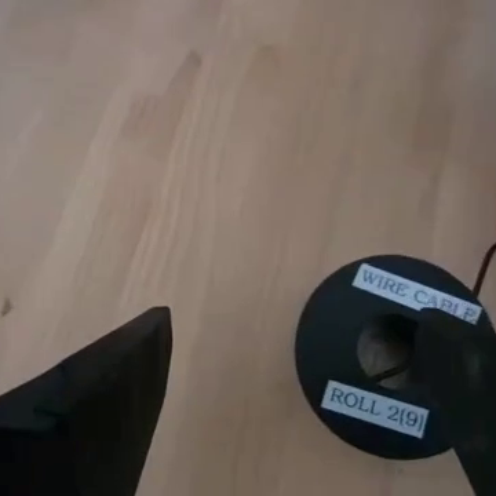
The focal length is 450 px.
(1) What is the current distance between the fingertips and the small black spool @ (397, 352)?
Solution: 6.1 cm.
